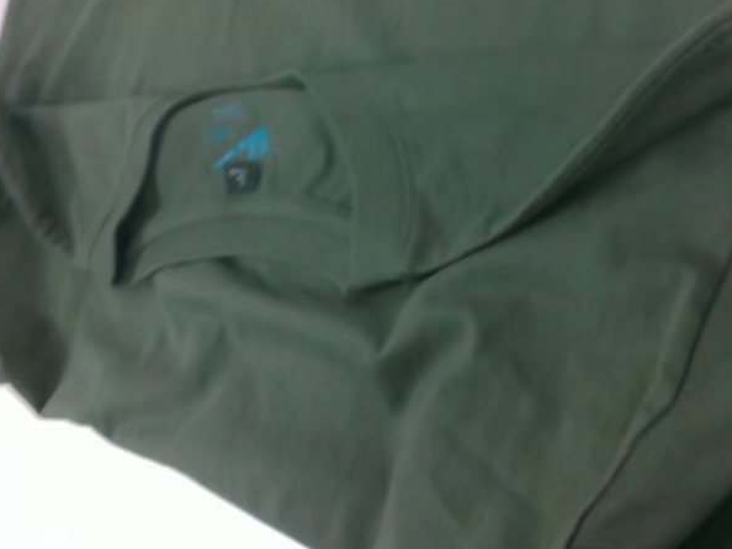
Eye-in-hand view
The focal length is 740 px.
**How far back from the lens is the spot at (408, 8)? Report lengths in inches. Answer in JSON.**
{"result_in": 12.3}

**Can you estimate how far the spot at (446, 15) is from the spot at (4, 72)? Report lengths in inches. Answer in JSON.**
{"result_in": 12.2}

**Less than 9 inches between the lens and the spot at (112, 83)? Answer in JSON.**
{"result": false}

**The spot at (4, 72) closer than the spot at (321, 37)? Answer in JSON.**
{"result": false}

